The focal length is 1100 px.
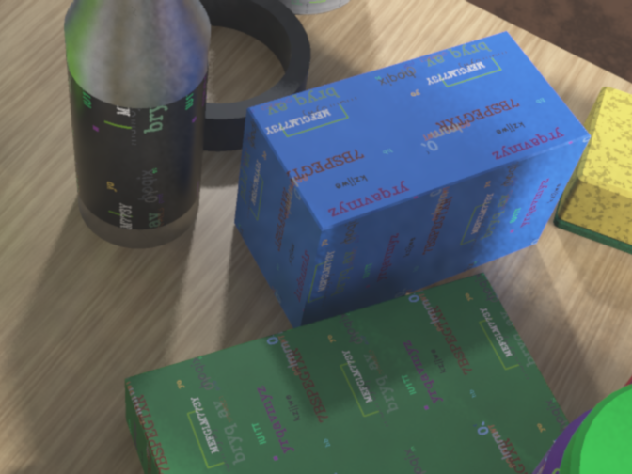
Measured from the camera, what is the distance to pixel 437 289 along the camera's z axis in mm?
459

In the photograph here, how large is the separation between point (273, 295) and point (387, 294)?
0.051m

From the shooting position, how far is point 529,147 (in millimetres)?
452

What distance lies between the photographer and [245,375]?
1.393ft

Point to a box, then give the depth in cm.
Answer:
(402, 176), 43.5 cm

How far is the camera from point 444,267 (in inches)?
19.55

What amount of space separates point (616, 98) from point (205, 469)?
0.900 ft

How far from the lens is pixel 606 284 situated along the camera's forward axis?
51.8cm

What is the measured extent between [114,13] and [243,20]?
0.187 meters

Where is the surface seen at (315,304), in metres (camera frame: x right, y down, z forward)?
(0.000, 0.028, 0.463)

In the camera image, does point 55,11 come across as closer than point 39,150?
No

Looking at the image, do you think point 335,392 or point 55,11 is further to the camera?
point 55,11

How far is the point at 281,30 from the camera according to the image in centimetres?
55.9

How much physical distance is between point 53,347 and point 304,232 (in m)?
0.120

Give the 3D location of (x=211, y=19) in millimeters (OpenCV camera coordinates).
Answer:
(-55, -114, 579)

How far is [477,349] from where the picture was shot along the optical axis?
44.5 cm

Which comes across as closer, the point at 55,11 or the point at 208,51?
the point at 208,51

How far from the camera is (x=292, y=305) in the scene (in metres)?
0.474
